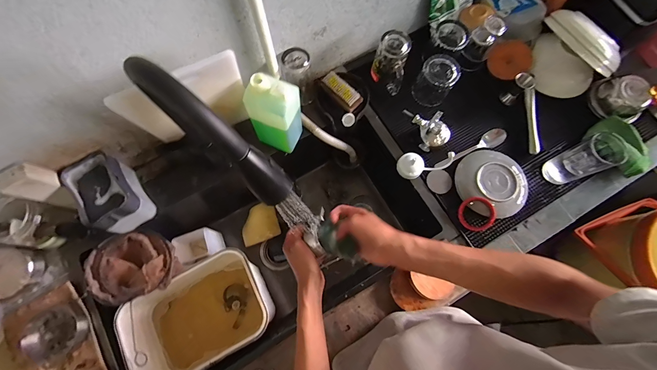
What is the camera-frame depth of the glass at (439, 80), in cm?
72.0
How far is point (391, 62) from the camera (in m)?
0.660
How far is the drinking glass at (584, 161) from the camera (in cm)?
64.6
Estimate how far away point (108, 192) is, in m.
0.557
